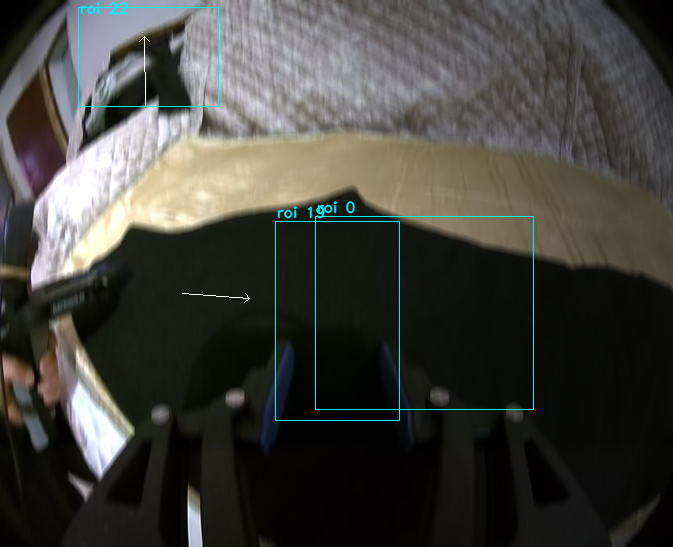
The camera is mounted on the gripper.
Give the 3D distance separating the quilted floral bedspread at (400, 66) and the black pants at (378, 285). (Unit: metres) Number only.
0.368

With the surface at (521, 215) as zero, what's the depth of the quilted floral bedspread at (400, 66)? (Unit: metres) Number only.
0.109

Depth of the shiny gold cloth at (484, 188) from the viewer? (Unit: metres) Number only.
0.207

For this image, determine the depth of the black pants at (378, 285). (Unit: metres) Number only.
0.144

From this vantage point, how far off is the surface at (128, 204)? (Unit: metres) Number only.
0.303

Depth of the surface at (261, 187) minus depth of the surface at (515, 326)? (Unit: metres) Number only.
0.170

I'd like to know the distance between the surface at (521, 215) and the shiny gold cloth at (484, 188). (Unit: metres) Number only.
0.049

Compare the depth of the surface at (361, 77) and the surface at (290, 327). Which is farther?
surface at (361, 77)

